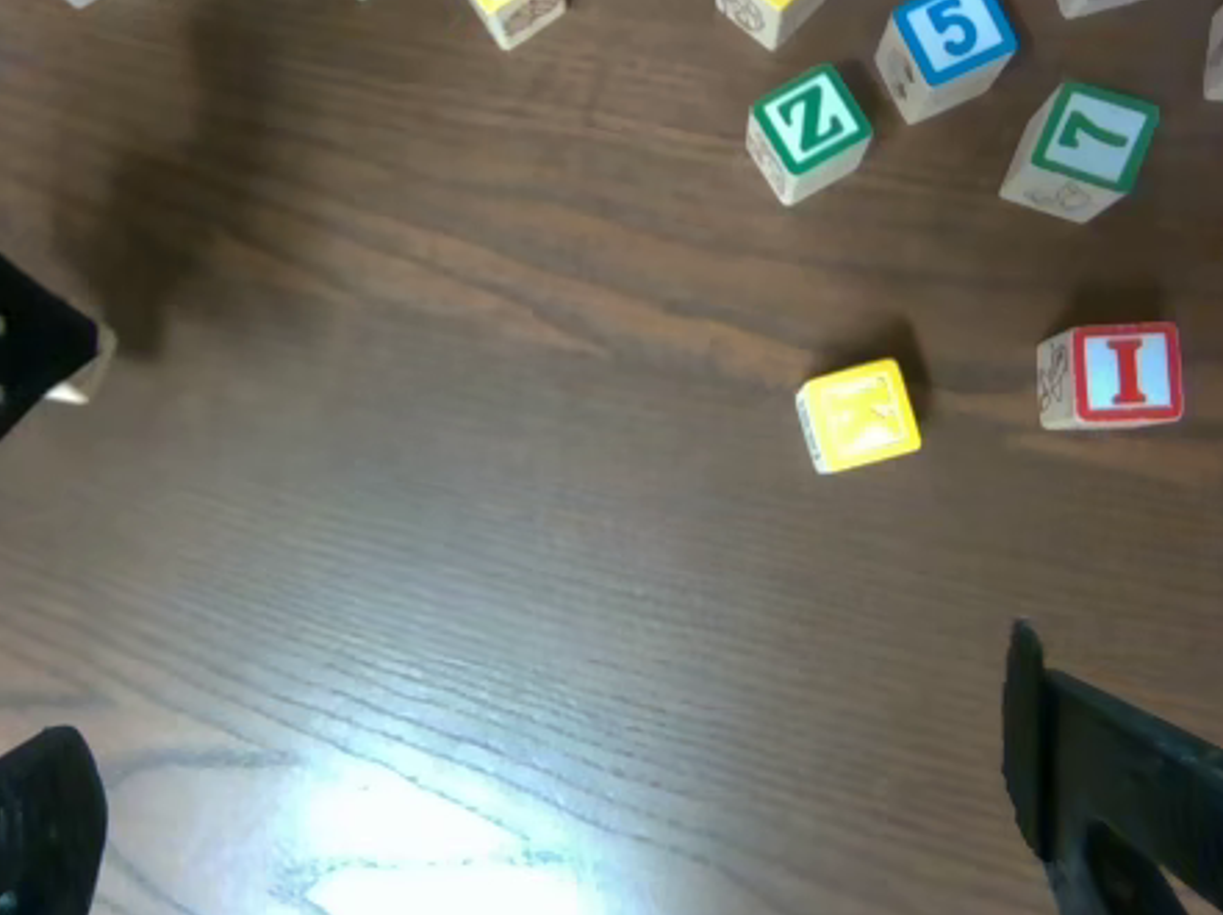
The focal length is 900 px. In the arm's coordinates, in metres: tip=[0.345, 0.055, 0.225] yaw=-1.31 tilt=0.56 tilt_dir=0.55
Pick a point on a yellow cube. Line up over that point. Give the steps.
Yellow cube: at (858, 414)
Spot straight below the gripper: (642, 611)
Gap right in the image ≈ 0.070 m
Gap up in the image ≈ 0.066 m
Image right, in the arm's axes = (cos(yaw), sin(yaw)) = (cos(-1.31), sin(-1.31)) = (0.258, -0.966)
Image up, in the arm's axes = (-sin(yaw), cos(yaw)) = (0.966, 0.258)
Move = gap right * image right + gap up * image up = 0.070 * (0.258, -0.966) + 0.066 * (0.966, 0.258) = (0.082, -0.051) m
Target = tip + move = (0.345, 0.055) + (0.082, -0.051) = (0.427, 0.004) m
Length of the move = sqrt(0.082^2 + (-0.051)^2) = 0.097 m
Lined up already (within 0.02 m)? 0.097 >= 0.02, so no
